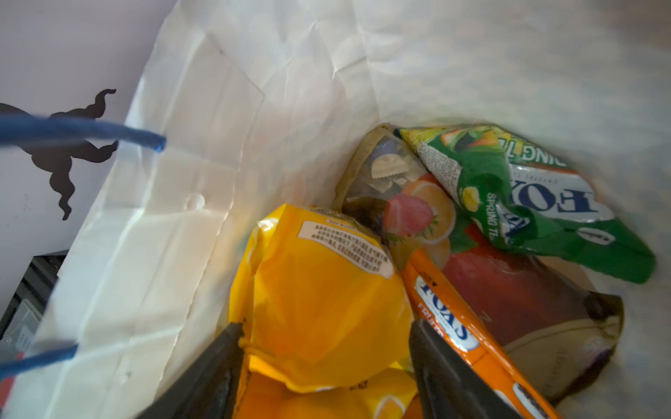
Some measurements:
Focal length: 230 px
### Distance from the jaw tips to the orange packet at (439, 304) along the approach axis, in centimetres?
Around 3.7 centimetres

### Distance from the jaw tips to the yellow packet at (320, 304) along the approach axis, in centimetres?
Around 1.4 centimetres

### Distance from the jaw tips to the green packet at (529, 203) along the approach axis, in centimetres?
Around 7.3 centimetres

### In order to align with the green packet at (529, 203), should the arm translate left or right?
Right

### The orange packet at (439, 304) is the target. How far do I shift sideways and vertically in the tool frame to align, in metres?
Right: 0.066 metres and down: 0.026 metres

